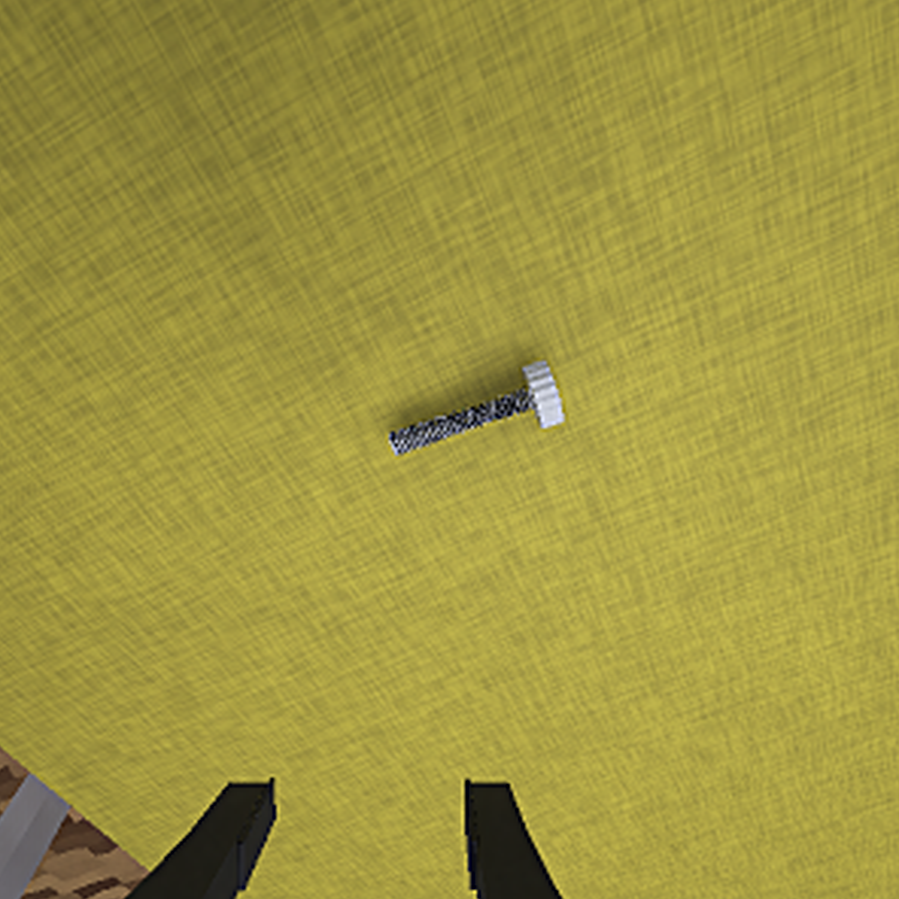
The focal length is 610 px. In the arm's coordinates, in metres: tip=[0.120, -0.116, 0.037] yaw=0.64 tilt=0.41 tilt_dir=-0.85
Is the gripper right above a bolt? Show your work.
Bolt: at (529, 399)
Spot straight below the gripper: (392, 488)
Offset right in the image ~ 0.041 m
Offset up in the image ~ 0.035 m
Image right, in the arm's axes = (cos(yaw), sin(yaw)) = (cos(0.64), sin(0.64)) = (0.802, 0.597)
Image up, in the arm's axes = (-sin(yaw), cos(yaw)) = (-0.597, 0.802)
Move = offset right * image right + offset up * image up = 0.041 * (0.802, 0.597) + 0.035 * (-0.597, 0.802) = (0.012, 0.053) m
Goal = tip + move = (0.120, -0.116) + (0.012, 0.053) = (0.132, -0.063) m
Distance to move = sqrt(0.012**2 + 0.053**2) = 0.054 m
Lined up (within 0.02 m)? 0.054 >= 0.02, so no
